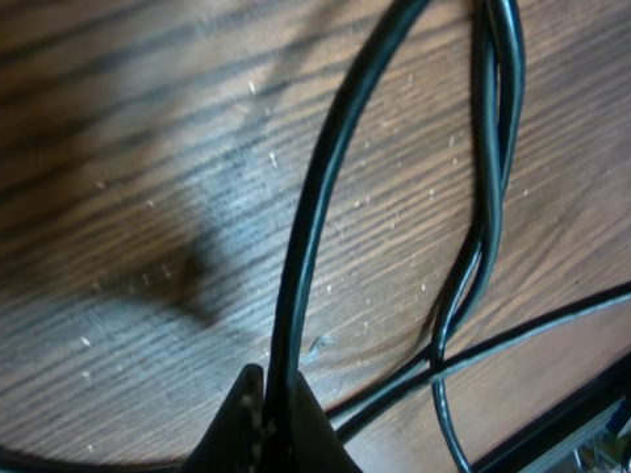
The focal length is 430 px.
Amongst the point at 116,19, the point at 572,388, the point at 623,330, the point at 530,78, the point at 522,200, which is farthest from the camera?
the point at 572,388

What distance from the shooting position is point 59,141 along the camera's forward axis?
0.061 m

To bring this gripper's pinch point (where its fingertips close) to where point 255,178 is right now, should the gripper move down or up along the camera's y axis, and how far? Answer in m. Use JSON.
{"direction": "up", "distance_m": 0.045}

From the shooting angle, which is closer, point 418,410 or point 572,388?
point 418,410

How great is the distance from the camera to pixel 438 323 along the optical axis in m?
0.156

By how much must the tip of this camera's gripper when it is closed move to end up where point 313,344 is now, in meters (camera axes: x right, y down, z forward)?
(0.008, -0.002, 0.032)

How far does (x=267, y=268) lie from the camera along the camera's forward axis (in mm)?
99

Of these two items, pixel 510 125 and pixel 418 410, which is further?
pixel 418 410

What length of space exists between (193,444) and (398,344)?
2.97 inches

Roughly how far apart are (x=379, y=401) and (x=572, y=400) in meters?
0.240

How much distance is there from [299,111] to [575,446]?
1.245 feet

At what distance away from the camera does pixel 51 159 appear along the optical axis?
6.2cm

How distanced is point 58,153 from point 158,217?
2.0cm

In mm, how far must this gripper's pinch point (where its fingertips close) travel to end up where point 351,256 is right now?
38

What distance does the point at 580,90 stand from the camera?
0.393 ft

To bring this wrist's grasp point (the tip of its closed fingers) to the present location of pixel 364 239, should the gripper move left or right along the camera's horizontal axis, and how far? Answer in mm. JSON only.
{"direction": "right", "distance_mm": 21}

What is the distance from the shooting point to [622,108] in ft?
0.447

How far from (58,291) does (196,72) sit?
4.7 cm

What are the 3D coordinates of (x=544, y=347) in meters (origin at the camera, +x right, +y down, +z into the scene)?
(0.122, 0.060, 0.238)

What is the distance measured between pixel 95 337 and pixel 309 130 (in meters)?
0.061

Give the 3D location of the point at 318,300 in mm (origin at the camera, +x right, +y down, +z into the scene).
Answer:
(1, 17, 115)

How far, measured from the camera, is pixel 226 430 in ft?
0.209

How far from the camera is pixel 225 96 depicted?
0.071m

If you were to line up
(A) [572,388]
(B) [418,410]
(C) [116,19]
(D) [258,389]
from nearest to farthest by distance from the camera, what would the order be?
(C) [116,19]
(D) [258,389]
(B) [418,410]
(A) [572,388]

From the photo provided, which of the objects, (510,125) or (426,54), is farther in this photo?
(510,125)

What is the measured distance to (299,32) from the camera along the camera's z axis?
7.1cm

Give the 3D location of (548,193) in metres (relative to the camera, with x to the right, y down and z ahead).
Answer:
(0.075, -0.014, 0.144)
